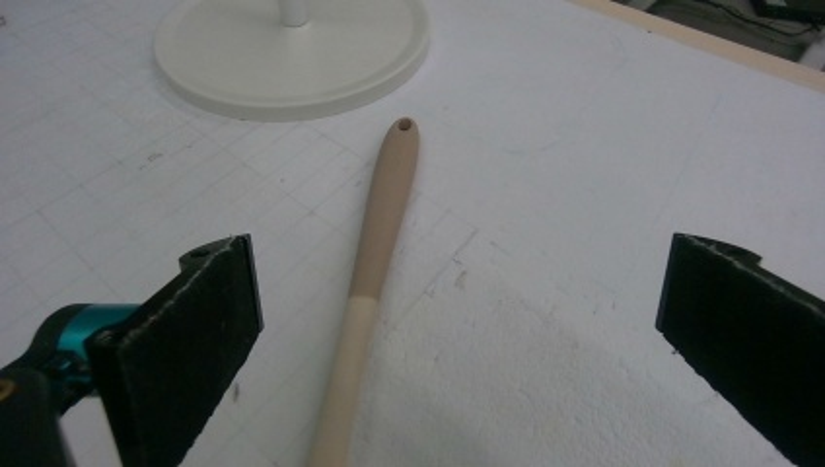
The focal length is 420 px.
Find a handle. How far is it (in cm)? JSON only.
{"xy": [376, 253], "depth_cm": 19.6}
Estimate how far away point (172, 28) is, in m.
0.311
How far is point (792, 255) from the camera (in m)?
0.213
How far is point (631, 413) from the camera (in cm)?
16.4
